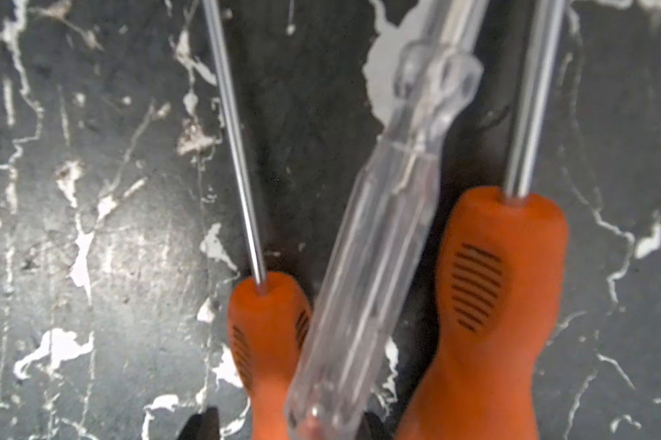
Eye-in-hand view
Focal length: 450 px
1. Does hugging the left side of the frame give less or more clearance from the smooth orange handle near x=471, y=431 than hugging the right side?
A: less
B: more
B
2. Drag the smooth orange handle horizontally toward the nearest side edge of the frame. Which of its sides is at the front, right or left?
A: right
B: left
A
